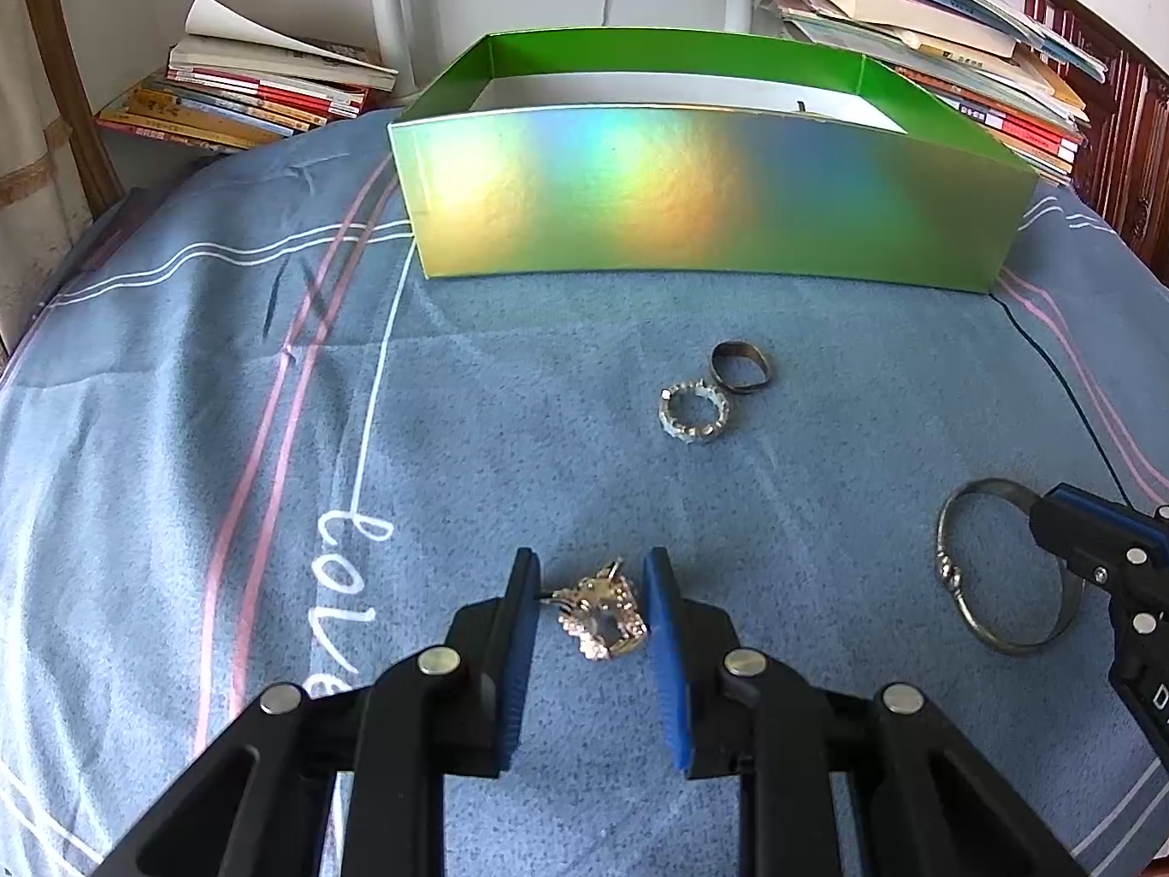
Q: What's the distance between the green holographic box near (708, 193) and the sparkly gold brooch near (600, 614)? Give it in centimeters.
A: 15.2 cm
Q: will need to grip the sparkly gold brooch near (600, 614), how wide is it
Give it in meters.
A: 0.019 m
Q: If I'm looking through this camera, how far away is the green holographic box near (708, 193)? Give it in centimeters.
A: 18.1 cm
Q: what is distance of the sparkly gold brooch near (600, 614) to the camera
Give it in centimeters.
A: 12.2 cm
